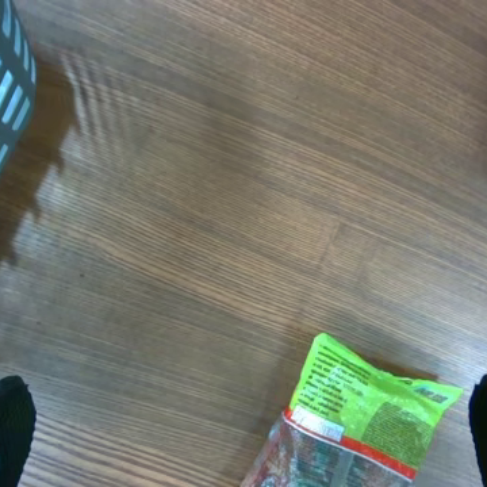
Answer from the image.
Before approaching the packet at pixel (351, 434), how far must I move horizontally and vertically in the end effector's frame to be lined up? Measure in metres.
right: 0.075 m, then down: 0.207 m
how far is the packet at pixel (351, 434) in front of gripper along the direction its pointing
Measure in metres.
0.167 m
